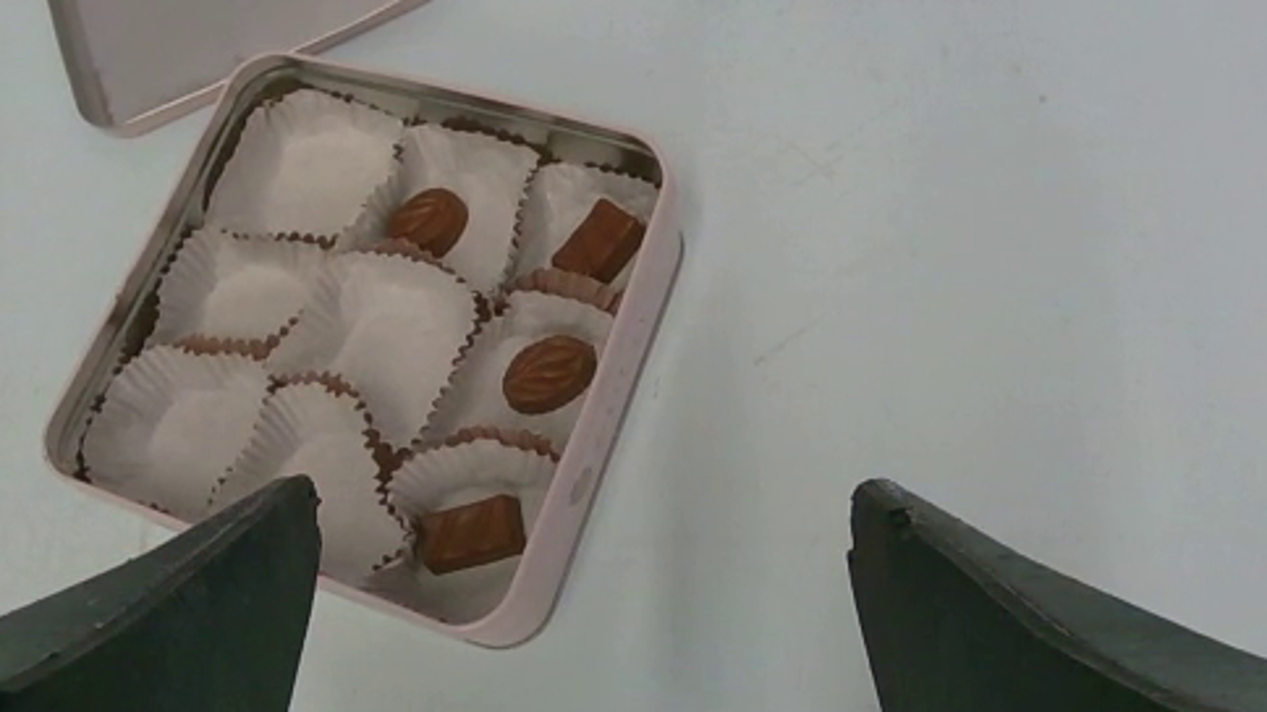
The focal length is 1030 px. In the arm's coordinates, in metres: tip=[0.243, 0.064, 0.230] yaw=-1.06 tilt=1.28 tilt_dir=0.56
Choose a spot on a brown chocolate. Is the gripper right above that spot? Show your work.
Brown chocolate: at (608, 239)
Spot straight below the gripper: (694, 668)
Offset right in the picture ≈ -0.023 m
Offset up in the picture ≈ 0.152 m
Picture right, in the arm's axes = (cos(yaw), sin(yaw)) = (cos(-1.06), sin(-1.06)) = (0.489, -0.872)
Picture up, in the arm's axes = (-sin(yaw), cos(yaw)) = (0.872, 0.489)
Move = offset right × picture right + offset up × picture up = -0.023 × (0.489, -0.872) + 0.152 × (0.872, 0.489) = (0.121, 0.094) m
Goal = tip + move = (0.243, 0.064) + (0.121, 0.094) = (0.364, 0.158) m
Length of the move = √(0.121² + 0.094²) = 0.153 m
Lined up (within 0.02 m)? 0.153 ≥ 0.02, so no
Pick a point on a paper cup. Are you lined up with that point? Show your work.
Paper cup: at (176, 417)
Spot straight below the gripper: (694, 668)
Offset right in the picture ≈ -0.196 m
Offset up in the picture ≈ 0.097 m
Picture right, in the arm's axes = (cos(yaw), sin(yaw)) = (cos(-1.06), sin(-1.06)) = (0.489, -0.872)
Picture up, in the arm's axes = (-sin(yaw), cos(yaw)) = (0.872, 0.489)
Move = offset right × picture right + offset up × picture up = -0.196 × (0.489, -0.872) + 0.097 × (0.872, 0.489) = (-0.011, 0.218) m
Goal = tip + move = (0.243, 0.064) + (-0.011, 0.218) = (0.232, 0.282) m
Length of the move = √((-0.011)² + 0.218²) = 0.218 m
Lined up (within 0.02 m)? 0.218 ≥ 0.02, so no
